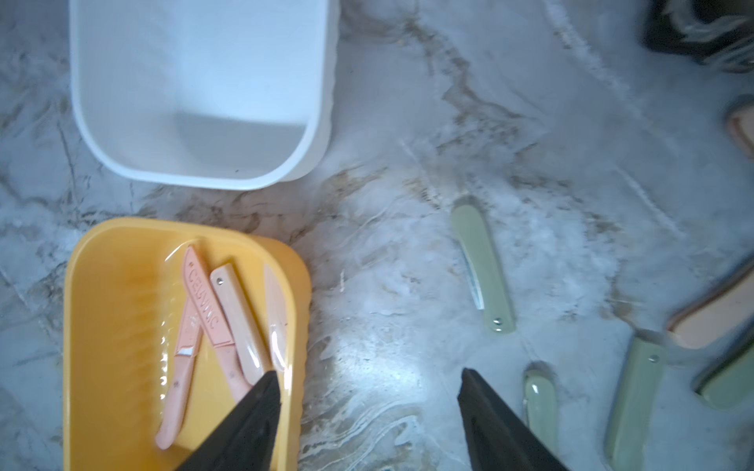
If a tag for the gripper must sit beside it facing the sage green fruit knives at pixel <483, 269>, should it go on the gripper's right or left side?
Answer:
right
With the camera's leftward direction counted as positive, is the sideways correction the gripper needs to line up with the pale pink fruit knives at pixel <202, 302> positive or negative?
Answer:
positive
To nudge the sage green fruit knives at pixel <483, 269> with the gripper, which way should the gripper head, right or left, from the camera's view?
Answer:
right
